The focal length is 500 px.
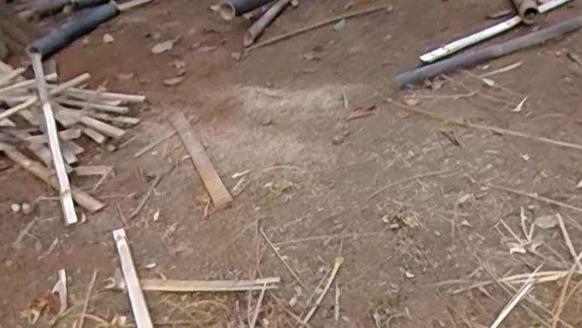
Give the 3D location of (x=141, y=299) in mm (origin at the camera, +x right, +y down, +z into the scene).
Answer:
(-280, 254, 933)

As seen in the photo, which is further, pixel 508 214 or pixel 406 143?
pixel 406 143

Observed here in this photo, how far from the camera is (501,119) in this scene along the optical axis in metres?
1.455

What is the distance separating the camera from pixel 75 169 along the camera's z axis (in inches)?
53.03

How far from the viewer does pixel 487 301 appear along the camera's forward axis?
35.76 inches

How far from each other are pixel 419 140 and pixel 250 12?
1214mm

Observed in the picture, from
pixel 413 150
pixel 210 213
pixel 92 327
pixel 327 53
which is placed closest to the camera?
pixel 92 327

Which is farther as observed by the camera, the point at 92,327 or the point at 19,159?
the point at 19,159

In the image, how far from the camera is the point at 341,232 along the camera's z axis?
1.073m

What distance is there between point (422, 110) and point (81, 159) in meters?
1.017

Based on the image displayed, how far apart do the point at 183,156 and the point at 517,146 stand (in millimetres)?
904

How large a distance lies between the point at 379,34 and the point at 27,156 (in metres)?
1.401

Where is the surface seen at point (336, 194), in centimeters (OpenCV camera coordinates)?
(10.9, 7.3, 119.6)

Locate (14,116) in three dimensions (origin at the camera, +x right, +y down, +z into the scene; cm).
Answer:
(-89.1, -15.2, 160.6)

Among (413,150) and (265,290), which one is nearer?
(265,290)

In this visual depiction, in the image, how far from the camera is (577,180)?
1198 mm

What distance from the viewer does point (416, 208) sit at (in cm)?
113.1

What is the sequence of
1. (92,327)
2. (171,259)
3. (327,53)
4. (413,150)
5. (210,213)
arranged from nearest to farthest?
1. (92,327)
2. (171,259)
3. (210,213)
4. (413,150)
5. (327,53)

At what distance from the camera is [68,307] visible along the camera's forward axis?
0.955 metres

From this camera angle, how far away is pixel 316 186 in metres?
1.228

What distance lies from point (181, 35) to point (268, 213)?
1.343 meters

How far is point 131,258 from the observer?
104.4 cm

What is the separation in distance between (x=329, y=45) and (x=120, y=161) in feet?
3.291
